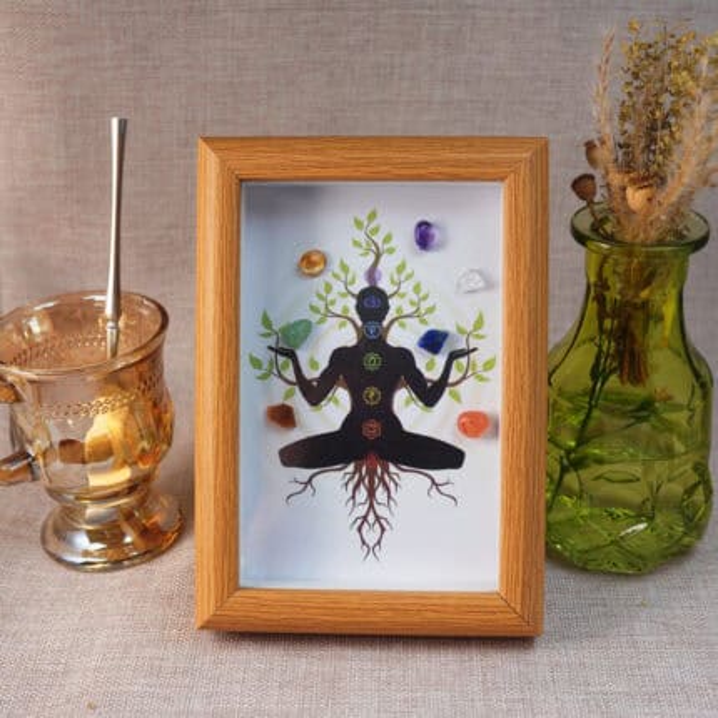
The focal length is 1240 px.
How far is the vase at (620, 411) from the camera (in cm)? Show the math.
Edges: (602, 204), (597, 571)
True span ≈ 14.7 cm
Span in pixels = sqrt((602 - 597)^2 + (571 - 204)^2) = 367 px
Depth = focal length * true span / span in pixels = 1240 * 14.7 / 367 = 49.7 cm
